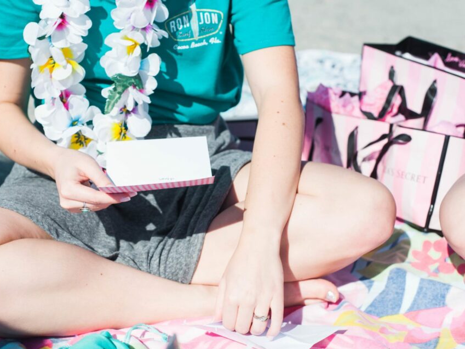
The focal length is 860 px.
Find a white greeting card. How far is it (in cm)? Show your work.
Position in the image: (158, 163)
Endpoints: (107, 168), (208, 160)
Size in the image = sqrt((208 - 107)^2 + (168 - 160)^2) = 101 px
Real size ≈ 12.2 cm
Distance from the camera = focal length * real size / size in the image = 860 * 12.2 / 101 = 103.9 cm
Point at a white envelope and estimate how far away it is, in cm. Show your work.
Position in the image: (282, 342)
Endpoints: (195, 326), (338, 330)
Size in the image = sqrt((338 - 195)^2 + (330 - 326)^2) = 143 px
Real size ≈ 17.8 cm
Distance from the camera = focal length * real size / size in the image = 860 * 17.8 / 143 = 107.0 cm
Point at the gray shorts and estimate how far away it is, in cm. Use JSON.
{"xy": [137, 219], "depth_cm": 121.9}
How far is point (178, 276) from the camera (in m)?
1.150
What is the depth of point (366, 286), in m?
1.250
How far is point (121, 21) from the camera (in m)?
1.131
